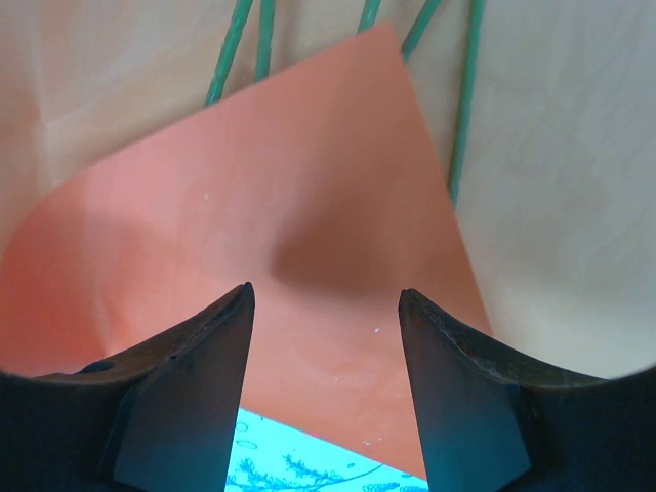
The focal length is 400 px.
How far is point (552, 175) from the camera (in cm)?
16.1
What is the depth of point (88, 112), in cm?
16.4
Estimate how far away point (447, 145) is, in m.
0.160
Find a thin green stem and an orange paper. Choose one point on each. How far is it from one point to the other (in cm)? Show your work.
Thin green stem: pixel (233, 35), depth: about 15.2 cm
Orange paper: pixel (299, 189), depth: about 16.5 cm
Gap in the image plane: about 6.2 cm
Depth gap = 16.5 - 15.2 = 1.3 cm
Straight-line distance = sqrt(gap in the image plane^2 + depth gap^2) = sqrt(6.2^2 + 1.3^2) = 6.3 cm
